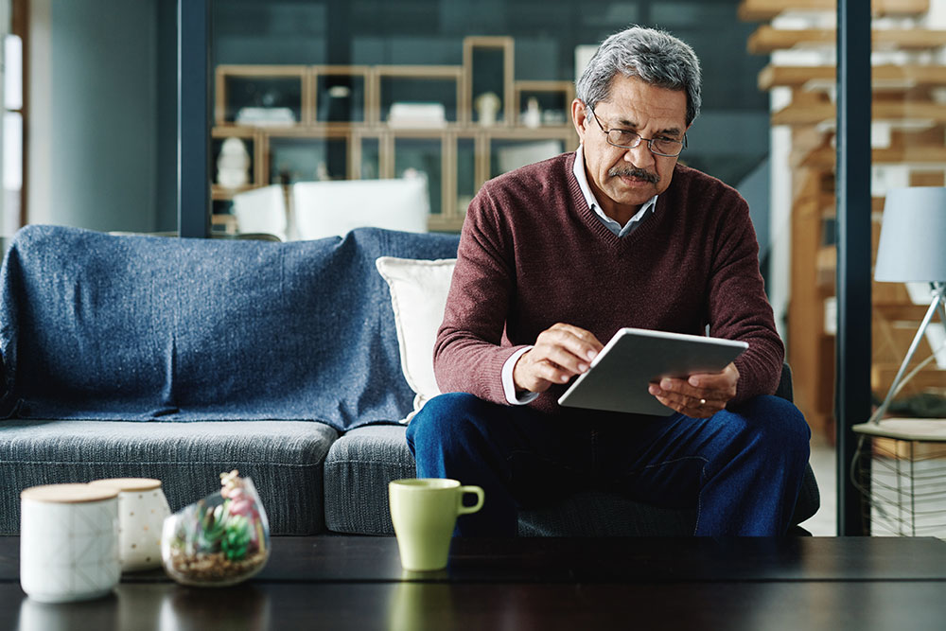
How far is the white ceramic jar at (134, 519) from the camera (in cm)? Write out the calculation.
Edge pixels: (124, 478), (155, 568)
Physical size ≈ 9.8 cm
Apparent size = √((155 - 124)² + (568 - 478)²) = 95 px
Focal length ≈ 940 px
Depth = focal length · physical size / apparent size = 940 · 9.8 / 95 = 97.0 cm
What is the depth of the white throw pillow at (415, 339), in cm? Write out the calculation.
Edge pixels: (413, 259), (408, 422)
Physical size ≈ 34.6 cm
Apparent size = √((413 - 408)² + (422 - 259)²) = 163 px
Depth = focal length · physical size / apparent size = 940 · 34.6 / 163 = 199.5 cm
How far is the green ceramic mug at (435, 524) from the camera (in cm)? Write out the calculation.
Edge pixels: (388, 504), (483, 504)
Physical size ≈ 9.7 cm
Apparent size = 483 - 388 = 95 px
Depth = focal length · physical size / apparent size = 940 · 9.7 / 95 = 96.0 cm
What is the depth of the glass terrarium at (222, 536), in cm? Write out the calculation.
Edge pixels: (221, 474), (221, 587)
Physical size ≈ 10.7 cm
Apparent size = 587 - 474 = 113 px
Depth = focal length · physical size / apparent size = 940 · 10.7 / 113 = 89.0 cm
